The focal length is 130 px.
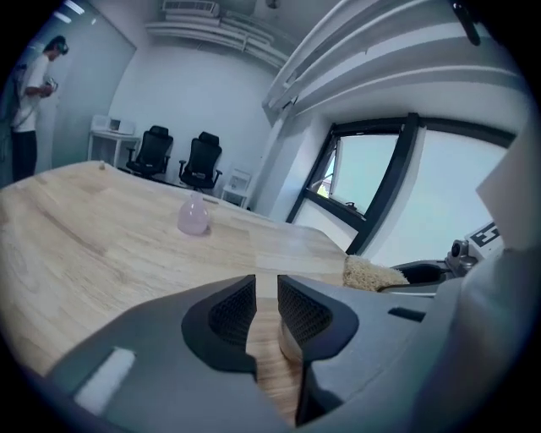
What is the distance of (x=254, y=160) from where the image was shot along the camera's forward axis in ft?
7.21

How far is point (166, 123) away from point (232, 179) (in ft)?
5.13

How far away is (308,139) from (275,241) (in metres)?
1.32

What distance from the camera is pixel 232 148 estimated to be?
2.02 metres

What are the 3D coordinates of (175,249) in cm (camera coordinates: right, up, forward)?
(-18.5, -7.1, 21.6)

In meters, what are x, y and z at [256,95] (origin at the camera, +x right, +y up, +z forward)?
(-0.207, 2.044, 1.749)

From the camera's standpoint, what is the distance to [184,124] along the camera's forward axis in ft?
5.36

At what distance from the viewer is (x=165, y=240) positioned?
22.0cm

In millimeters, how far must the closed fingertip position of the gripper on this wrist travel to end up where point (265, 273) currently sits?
175

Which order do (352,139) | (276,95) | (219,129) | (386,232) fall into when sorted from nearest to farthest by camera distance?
1. (386,232)
2. (352,139)
3. (276,95)
4. (219,129)

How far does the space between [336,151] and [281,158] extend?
0.75 m

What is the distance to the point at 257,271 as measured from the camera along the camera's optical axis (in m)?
0.26

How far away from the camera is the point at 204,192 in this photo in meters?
2.16

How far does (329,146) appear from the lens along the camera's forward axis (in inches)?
51.16

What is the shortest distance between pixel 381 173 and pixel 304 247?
97.4cm

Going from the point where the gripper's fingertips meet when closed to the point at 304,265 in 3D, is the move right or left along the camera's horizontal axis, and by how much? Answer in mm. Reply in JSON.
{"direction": "right", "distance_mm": 98}

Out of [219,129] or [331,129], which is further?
[219,129]

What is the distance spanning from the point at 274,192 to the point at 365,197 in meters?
1.04

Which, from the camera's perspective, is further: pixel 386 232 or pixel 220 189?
pixel 220 189

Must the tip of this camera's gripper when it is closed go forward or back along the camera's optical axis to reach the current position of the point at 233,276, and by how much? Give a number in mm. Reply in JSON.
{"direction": "forward", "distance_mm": 114}

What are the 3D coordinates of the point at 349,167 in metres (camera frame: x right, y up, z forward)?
(0.878, 0.493, 1.204)

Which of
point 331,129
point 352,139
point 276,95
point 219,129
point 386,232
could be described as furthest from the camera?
point 219,129

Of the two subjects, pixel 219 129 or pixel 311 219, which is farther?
pixel 219 129

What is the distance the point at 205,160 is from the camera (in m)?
1.85

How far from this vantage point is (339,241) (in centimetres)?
95.4

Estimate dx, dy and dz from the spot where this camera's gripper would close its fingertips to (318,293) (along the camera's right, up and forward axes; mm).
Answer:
(20, 8, -48)

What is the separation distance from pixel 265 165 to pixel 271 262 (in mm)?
1851
